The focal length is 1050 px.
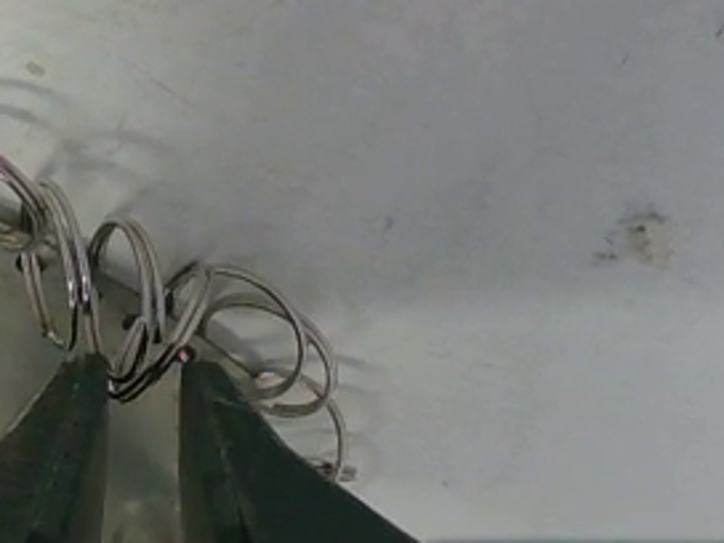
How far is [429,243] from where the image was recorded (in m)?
0.157

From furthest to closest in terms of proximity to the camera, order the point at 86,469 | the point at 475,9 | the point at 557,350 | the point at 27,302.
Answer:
the point at 557,350 → the point at 27,302 → the point at 475,9 → the point at 86,469

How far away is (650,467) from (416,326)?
0.064m

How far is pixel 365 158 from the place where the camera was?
0.144 metres

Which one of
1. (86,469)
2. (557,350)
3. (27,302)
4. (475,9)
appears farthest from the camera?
(557,350)

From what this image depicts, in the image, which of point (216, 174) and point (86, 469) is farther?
point (216, 174)

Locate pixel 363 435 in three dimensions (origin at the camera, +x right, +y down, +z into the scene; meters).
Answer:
(0.000, 0.028, 0.187)

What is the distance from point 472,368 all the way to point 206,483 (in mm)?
89

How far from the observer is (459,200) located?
0.500 ft

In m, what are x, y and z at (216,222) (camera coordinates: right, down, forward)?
(-0.020, -0.007, 0.147)

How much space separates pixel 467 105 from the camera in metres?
0.141

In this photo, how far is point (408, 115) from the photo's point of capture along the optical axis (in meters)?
0.140

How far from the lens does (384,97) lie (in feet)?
0.451

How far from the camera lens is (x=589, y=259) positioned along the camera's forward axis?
0.540 ft

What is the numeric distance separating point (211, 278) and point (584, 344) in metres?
0.063

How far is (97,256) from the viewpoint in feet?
0.487

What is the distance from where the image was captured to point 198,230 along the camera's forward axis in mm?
148

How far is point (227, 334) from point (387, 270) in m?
0.027

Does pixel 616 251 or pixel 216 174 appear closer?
pixel 216 174

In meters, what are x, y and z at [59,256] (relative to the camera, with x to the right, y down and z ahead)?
(-0.043, -0.002, 0.146)

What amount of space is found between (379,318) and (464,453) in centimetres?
4.1

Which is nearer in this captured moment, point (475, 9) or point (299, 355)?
point (475, 9)

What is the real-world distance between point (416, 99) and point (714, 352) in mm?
77
